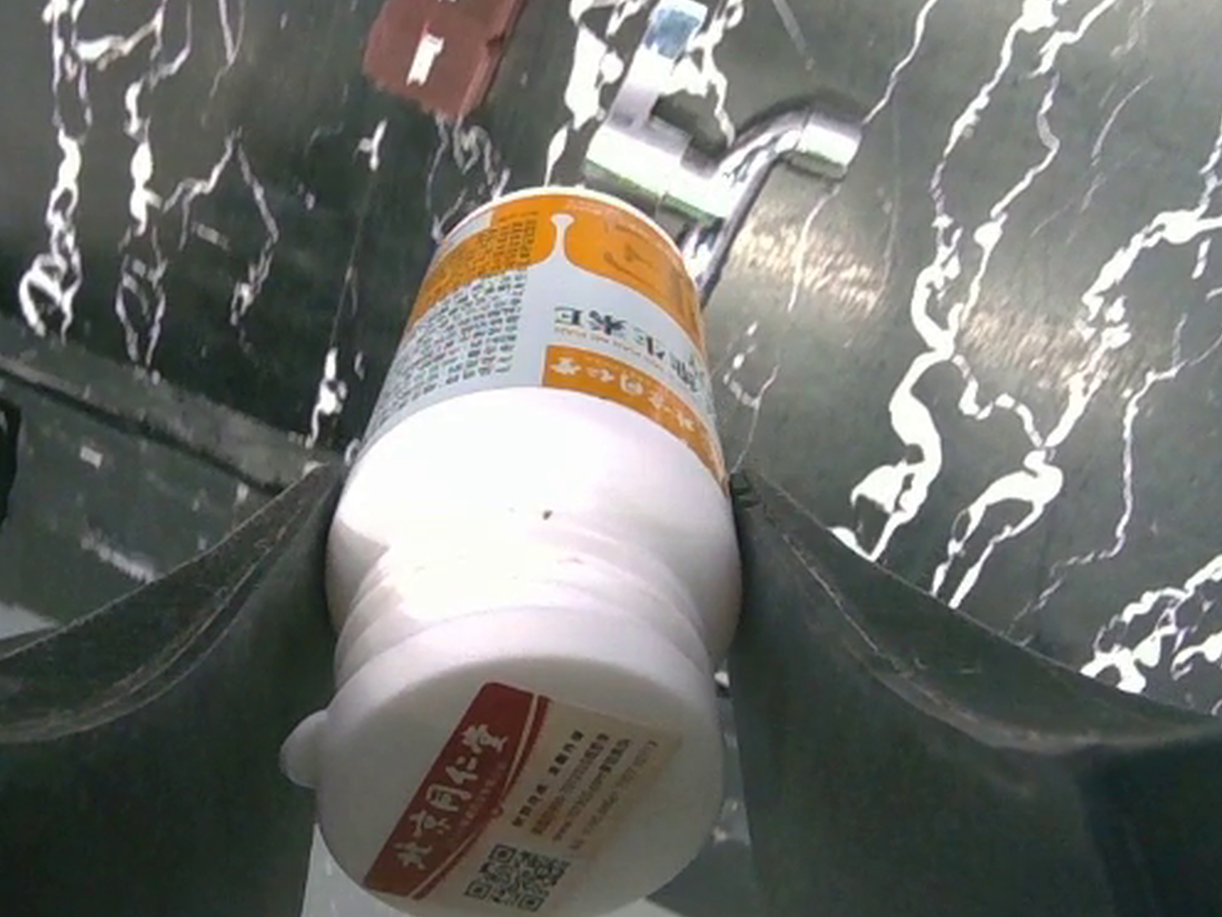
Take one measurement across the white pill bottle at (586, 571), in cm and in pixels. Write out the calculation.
True size ≈ 4.7 cm
Edges: (336, 517), (738, 605)
Size in pixels = √((738 - 336)² + (605 - 517)²) = 412 px
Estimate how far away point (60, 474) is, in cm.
49.3
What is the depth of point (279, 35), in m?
0.388
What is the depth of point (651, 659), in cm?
10.1
